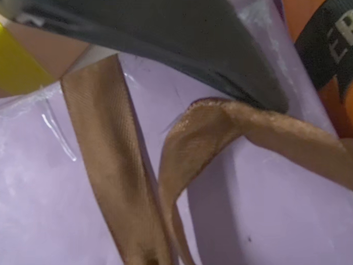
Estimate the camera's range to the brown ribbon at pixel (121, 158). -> 9.6 centimetres
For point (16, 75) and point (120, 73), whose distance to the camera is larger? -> Point (16, 75)
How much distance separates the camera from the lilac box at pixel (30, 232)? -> 9.8 centimetres
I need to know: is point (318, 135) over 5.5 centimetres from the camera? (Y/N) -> Y
